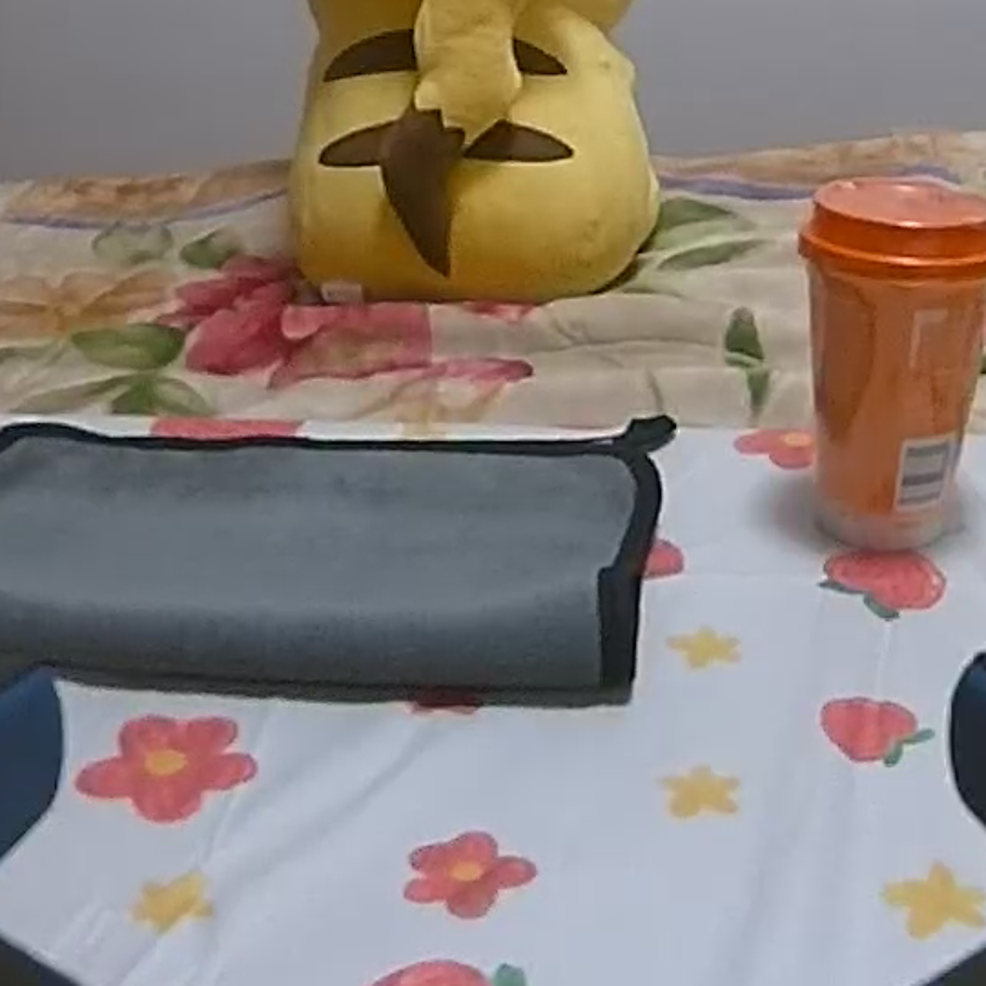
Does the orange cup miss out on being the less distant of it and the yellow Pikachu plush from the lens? no
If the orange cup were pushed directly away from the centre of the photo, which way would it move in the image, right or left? right
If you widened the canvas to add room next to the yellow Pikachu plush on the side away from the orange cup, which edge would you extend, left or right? left
